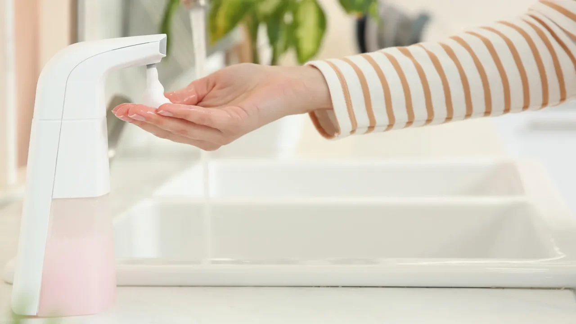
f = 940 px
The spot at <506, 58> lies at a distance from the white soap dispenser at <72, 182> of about 47.9 centimetres.
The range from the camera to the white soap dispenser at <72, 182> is 74.5 centimetres.
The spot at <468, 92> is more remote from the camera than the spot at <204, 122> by 15.4 centimetres.
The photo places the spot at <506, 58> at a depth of 97.9 centimetres.
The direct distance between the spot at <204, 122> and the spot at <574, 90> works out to 41.9 centimetres.
